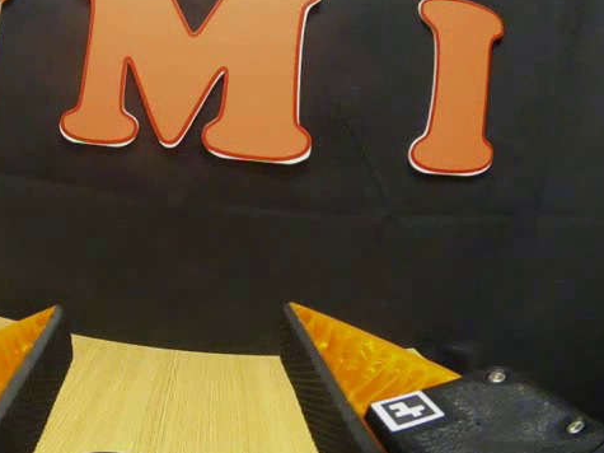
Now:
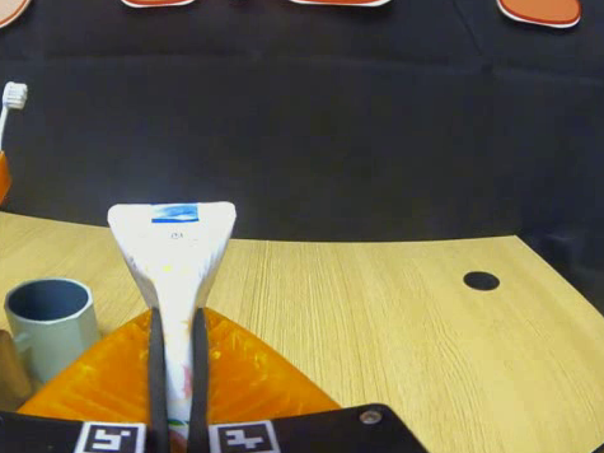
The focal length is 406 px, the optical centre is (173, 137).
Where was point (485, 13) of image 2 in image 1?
[395, 167]
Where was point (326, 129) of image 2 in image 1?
[233, 264]
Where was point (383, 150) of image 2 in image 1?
[285, 284]
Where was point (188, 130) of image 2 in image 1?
[109, 255]
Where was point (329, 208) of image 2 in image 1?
[233, 329]
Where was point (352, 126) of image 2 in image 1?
[258, 263]
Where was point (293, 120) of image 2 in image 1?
[204, 255]
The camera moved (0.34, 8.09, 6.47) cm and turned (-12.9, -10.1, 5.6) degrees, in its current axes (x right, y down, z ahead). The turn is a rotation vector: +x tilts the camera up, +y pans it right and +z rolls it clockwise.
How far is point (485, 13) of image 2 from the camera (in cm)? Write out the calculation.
In image 1: (395, 167)
Lens distortion: too large to triangulate
Depth by eye ≈ 38.2 cm
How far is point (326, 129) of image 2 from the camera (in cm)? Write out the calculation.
In image 1: (233, 264)
Lens distortion: too large to triangulate
Depth by eye ≈ 51.1 cm
